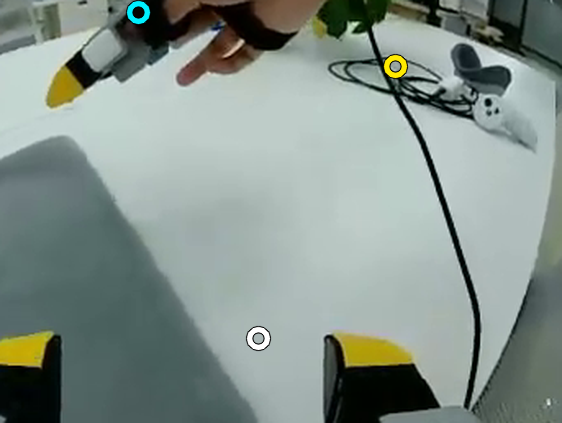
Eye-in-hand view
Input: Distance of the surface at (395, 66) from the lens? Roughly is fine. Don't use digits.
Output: seventy-two centimetres
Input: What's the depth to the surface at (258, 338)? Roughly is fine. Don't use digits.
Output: twenty-one centimetres
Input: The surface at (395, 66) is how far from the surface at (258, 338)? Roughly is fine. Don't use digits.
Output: seventy-one centimetres
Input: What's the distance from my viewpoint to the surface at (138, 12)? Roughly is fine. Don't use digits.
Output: nineteen centimetres
